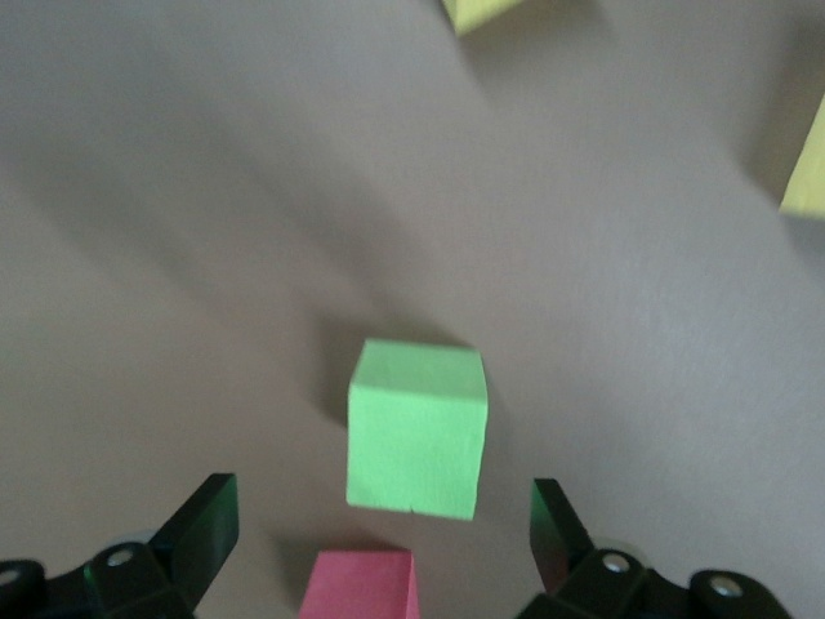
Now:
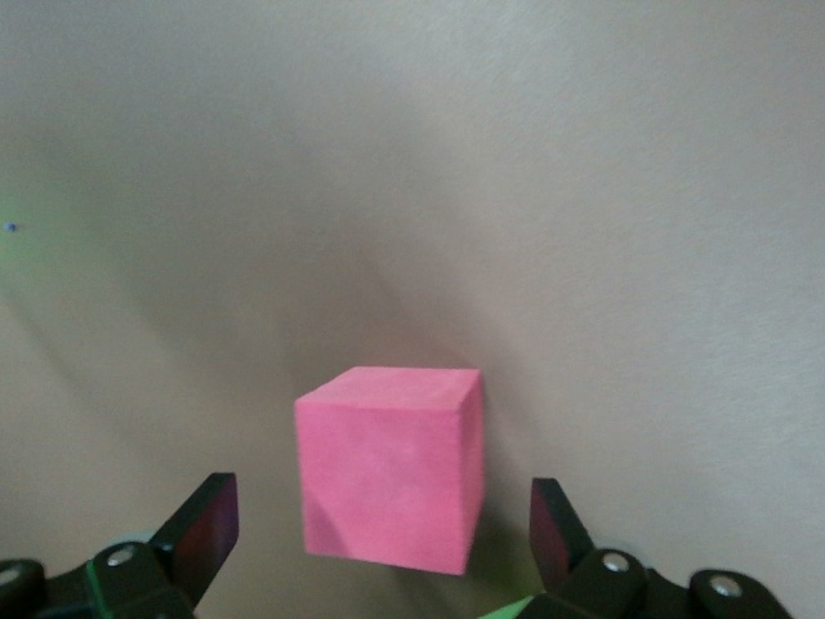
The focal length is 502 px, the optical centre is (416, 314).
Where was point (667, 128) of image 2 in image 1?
[530, 410]
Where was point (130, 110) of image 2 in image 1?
[94, 373]
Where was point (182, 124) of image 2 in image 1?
[146, 387]
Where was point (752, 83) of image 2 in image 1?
[583, 386]
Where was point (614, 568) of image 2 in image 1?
on the gripper
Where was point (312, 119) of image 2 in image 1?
[264, 390]
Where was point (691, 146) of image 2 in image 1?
[546, 422]
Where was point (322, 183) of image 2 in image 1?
[278, 436]
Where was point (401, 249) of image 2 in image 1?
[346, 481]
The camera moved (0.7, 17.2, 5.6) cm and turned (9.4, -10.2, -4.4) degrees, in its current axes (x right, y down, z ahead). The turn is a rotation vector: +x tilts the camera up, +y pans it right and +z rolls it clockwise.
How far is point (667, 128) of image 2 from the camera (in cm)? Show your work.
In image 1: (530, 410)
Lens distortion: small
With the camera's turn undone = (530, 410) rotated by (-9.4, 10.2, 4.4) degrees = (625, 521)
Shift in y = 521 - 128 = 393 px
Pixels from centre = 521 - 314 = 207 px
Depth = (focal length × move down - pixels from centre × move ahead) / shift = (502 × 17.2 - 207 × 5.6) / 393 = (8634.4 - 1159.2) / 393 = 7475.2 / 393 = 19.0 cm
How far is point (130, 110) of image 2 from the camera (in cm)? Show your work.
In image 1: (94, 373)
Lens distortion: small
With the camera's turn undone = (94, 373) rotated by (-9.4, 10.2, 4.4) degrees = (195, 429)
Shift in y = 429 - 110 = 319 px
Pixels from centre = 429 - 314 = 115 px
Depth = (focal length × move down - pixels from centre × move ahead) / shift = (502 × 17.2 - 115 × 5.6) / 319 = (8634.4 - 644) / 319 = 7990.4 / 319 = 25.0 cm
